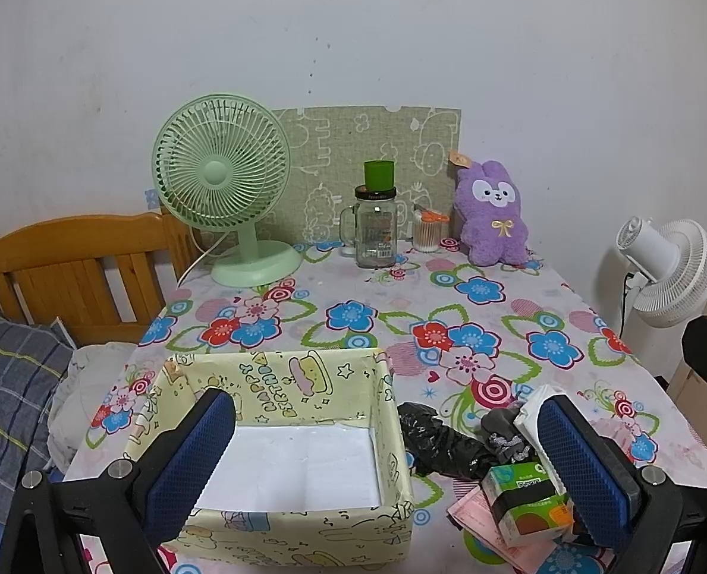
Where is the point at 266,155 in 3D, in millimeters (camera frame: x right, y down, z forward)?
(-127, -188, 492)

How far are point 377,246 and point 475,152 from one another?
0.31 m

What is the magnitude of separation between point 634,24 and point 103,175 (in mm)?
1321

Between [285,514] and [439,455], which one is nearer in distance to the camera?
[285,514]

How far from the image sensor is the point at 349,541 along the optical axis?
0.608 feet

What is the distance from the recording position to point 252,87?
0.62 m

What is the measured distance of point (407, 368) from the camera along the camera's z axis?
1.390 ft

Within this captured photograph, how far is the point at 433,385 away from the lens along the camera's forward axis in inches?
15.48

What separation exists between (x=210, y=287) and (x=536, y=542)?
0.60 meters

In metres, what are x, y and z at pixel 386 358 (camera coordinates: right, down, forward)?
(0.026, 0.059, 0.296)

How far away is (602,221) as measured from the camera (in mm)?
774

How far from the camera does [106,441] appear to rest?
315mm

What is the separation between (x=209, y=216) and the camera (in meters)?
0.52

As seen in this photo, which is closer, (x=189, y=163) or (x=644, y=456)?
(x=644, y=456)

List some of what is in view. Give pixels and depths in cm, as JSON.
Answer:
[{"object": "green tissue pack", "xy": [524, 502], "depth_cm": 22.2}, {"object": "green desk fan", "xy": [223, 187], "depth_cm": 49.1}, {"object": "black bag", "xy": [443, 445], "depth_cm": 28.8}, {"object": "purple plush rabbit", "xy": [491, 211], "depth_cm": 64.0}, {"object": "small jar", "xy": [429, 232], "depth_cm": 69.8}, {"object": "yellow patterned box", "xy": [286, 389], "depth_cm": 31.3}]

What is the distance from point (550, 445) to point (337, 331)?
1.346 ft

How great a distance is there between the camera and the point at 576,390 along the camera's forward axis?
359 millimetres

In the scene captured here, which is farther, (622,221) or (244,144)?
(622,221)
